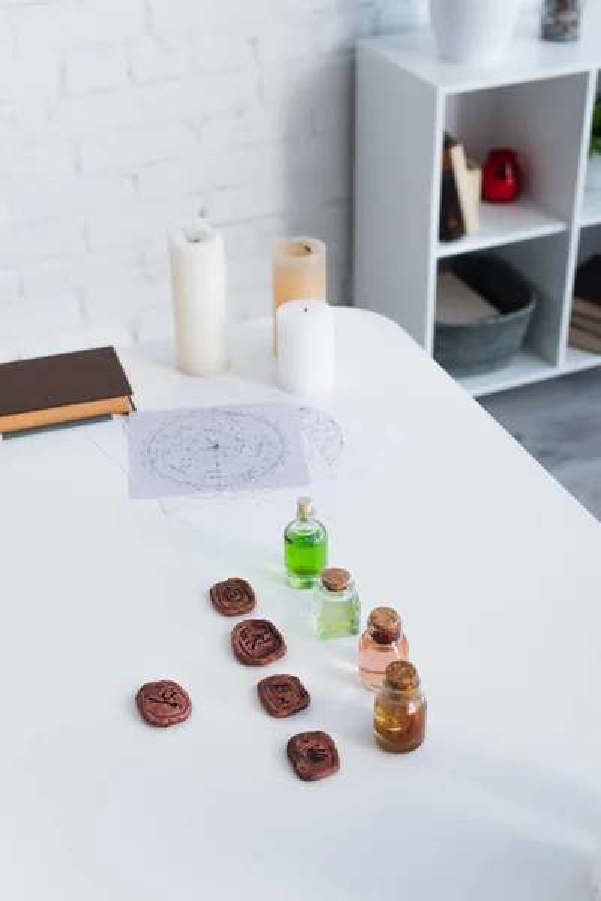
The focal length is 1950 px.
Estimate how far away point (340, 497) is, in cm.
237.3
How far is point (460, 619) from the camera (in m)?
2.197
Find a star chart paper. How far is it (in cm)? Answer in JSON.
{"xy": [215, 451], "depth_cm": 245.5}
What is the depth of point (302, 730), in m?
2.090
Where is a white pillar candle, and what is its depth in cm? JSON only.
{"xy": [199, 298], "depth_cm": 255.2}
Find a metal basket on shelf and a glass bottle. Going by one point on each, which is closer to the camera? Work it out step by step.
Metal basket on shelf: at (493, 329), depth ≈ 344.0 cm
Glass bottle: at (305, 547), depth ≈ 223.5 cm
Comparison: 223.5 < 344.0
Answer: glass bottle
